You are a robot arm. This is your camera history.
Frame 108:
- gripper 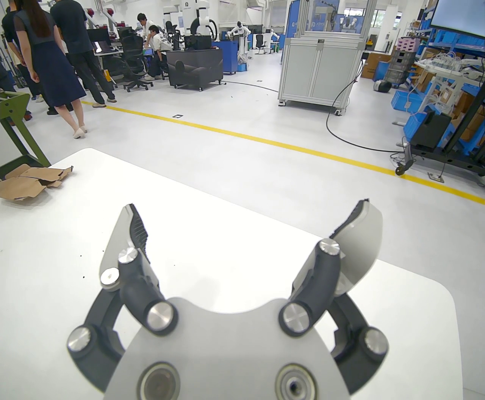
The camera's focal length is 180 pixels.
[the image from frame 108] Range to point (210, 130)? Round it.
208 cm

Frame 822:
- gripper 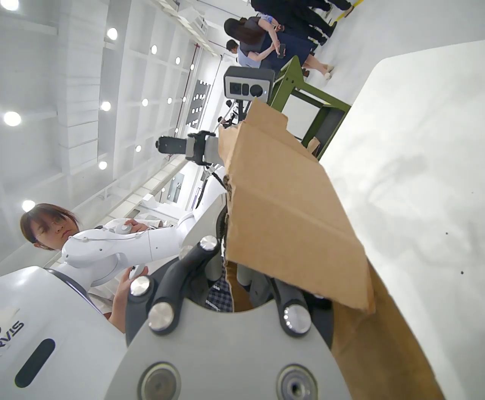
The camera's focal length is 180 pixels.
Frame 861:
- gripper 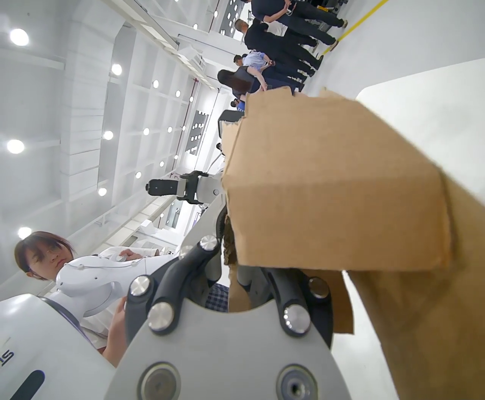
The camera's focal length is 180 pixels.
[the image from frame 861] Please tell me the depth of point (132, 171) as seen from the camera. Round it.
503 cm

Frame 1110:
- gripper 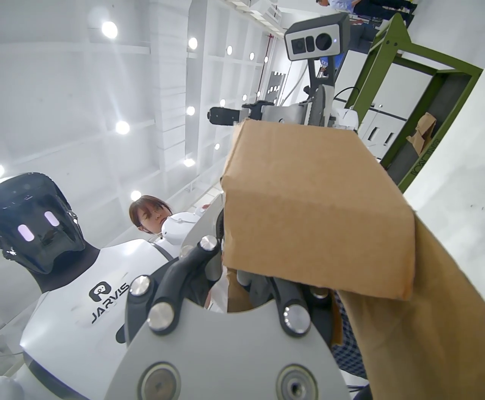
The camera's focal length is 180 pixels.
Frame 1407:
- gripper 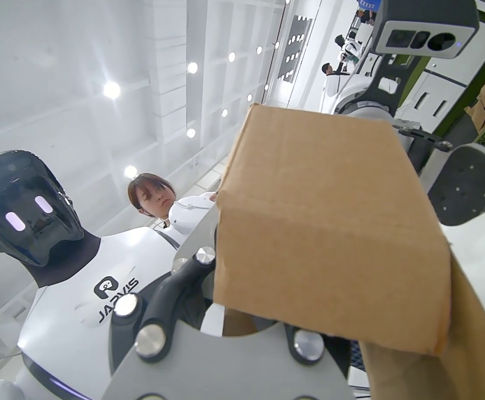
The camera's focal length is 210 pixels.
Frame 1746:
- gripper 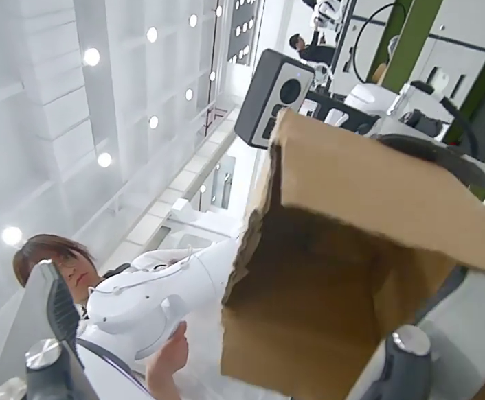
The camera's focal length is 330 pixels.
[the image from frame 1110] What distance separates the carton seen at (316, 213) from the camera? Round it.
7 cm

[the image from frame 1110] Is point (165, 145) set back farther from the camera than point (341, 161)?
yes

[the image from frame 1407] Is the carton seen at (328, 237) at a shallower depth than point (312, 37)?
yes

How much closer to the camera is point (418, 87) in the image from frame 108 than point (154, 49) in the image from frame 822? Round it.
95 cm

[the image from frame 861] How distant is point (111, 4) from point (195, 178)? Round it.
451 cm

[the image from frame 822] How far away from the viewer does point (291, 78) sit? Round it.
65 cm

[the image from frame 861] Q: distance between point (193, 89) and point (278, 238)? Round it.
734 cm

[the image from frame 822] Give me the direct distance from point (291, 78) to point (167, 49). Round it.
558 cm

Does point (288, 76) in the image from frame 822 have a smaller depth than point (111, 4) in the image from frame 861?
yes

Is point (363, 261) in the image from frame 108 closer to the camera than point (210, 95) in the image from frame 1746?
yes

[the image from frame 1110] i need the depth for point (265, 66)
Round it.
585 cm

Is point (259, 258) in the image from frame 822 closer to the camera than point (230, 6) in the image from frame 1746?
yes

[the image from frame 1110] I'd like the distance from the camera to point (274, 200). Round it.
7 cm

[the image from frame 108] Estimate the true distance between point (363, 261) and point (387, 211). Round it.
148 cm

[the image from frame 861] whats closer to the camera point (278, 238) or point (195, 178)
point (278, 238)

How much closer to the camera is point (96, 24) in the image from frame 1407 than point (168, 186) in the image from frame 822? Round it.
337 cm

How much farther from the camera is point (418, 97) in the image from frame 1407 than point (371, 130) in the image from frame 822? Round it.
64 cm

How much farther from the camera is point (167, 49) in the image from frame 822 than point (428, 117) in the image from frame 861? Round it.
435 cm

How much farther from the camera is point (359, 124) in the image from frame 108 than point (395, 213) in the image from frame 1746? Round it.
216 cm

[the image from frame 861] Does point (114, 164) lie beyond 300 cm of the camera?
yes

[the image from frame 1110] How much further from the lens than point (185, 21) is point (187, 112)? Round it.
105 cm

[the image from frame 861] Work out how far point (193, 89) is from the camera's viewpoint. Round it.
625 cm

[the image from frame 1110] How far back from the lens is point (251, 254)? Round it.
7 cm

